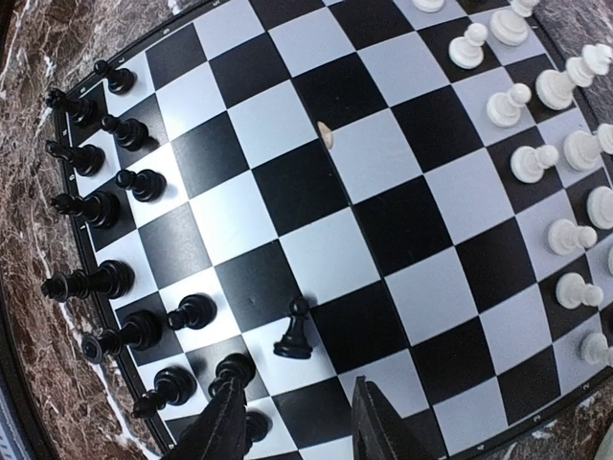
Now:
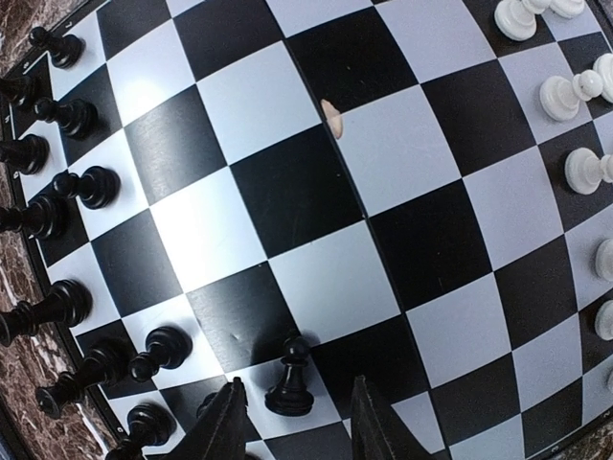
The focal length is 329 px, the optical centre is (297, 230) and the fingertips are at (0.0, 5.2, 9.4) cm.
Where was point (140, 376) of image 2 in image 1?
[175, 323]
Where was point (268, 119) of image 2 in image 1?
[279, 135]
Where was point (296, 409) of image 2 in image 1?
[299, 353]
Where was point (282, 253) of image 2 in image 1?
[289, 232]
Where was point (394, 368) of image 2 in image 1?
[378, 326]
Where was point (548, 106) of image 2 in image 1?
[493, 116]
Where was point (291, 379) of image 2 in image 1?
[295, 327]
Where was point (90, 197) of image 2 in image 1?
[142, 192]
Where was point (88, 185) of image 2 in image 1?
[142, 182]
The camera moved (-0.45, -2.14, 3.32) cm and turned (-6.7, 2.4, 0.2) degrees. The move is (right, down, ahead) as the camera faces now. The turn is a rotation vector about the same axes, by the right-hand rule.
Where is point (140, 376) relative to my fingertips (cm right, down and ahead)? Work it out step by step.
Same point in image 1: (175, 323)
Lens distortion: too large to triangulate
Depth by eye ≈ 8.5 cm
Right of the camera ≈ -4.8 cm
Down from the camera ≈ 4.4 cm
From the fingertips = (right, down, depth) − fingertips = (-4.8, 4.4, 8.5) − (0.0, 5.2, 9.4) = (-4.8, -0.8, -0.9) cm
Between the fingers? maybe
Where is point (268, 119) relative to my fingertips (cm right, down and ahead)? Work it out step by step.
Same point in image 1: (279, 135)
Lens distortion: small
Corrected for the turn = (279, 135) rotated by (6.7, -2.4, -0.2) degrees = (264, 91)
Parallax in y = 91 − 119 = -28 px
Pixels from centre = 91 − 230 = -139 px
Depth = (focal length × move down − pixels from centre × move ahead) / parallax = (329 × (-2.14) − (-139) × 3.32) / (-28) = (-704.06 − (-461.48)) / (-28) = -242.58 / (-28) = 8.7 cm
Right of the camera ≈ -0.8 cm
Down from the camera ≈ -3.1 cm
From the fingertips = (right, down, depth) − fingertips = (-0.8, -3.1, 8.7) − (0.0, 5.2, 9.4) = (-0.8, -8.3, -0.7) cm
Between the fingers? no
